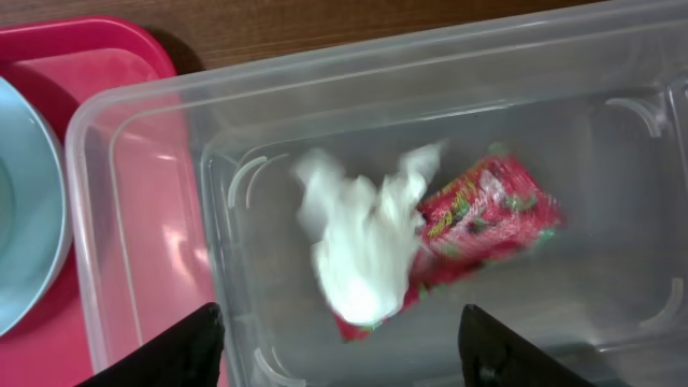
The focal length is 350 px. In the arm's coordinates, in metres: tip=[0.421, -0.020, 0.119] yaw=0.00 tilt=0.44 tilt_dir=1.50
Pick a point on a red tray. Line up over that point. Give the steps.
Red tray: pixel (70, 58)
Going straight down, the gripper lands at: (335, 260)
Gap right in the image ≈ -0.165 m
Gap up in the image ≈ 0.117 m
Image right, in the arm's axes = (cos(yaw), sin(yaw)) = (cos(0.00), sin(0.00)) = (1.000, 0.000)
Image up, in the arm's axes = (-sin(yaw), cos(yaw)) = (0.000, 1.000)
Move = gap right * image right + gap up * image up = -0.165 * (1.000, 0.000) + 0.117 * (0.000, 1.000) = (-0.165, 0.117) m
New position = tip + move = (0.421, -0.020) + (-0.165, 0.117) = (0.256, 0.097) m
Length of the move = sqrt((-0.165)^2 + 0.117^2) = 0.202 m
Lined up before moving (within 0.02 m)? 0.202 >= 0.02, so no
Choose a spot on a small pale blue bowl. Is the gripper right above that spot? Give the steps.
Small pale blue bowl: pixel (34, 214)
Going straight down, the gripper lands at: (335, 260)
Gap right in the image ≈ -0.183 m
Gap up in the image ≈ 0.021 m
Image right, in the arm's axes = (cos(yaw), sin(yaw)) = (cos(0.00), sin(0.00)) = (1.000, 0.000)
Image up, in the arm's axes = (-sin(yaw), cos(yaw)) = (0.000, 1.000)
Move = gap right * image right + gap up * image up = -0.183 * (1.000, 0.000) + 0.021 * (0.000, 1.000) = (-0.183, 0.021) m
New position = tip + move = (0.421, -0.020) + (-0.183, 0.021) = (0.238, 0.001) m
Length of the move = sqrt((-0.183)^2 + 0.021^2) = 0.184 m
Lined up (within 0.02 m)? 0.184 >= 0.02, so no
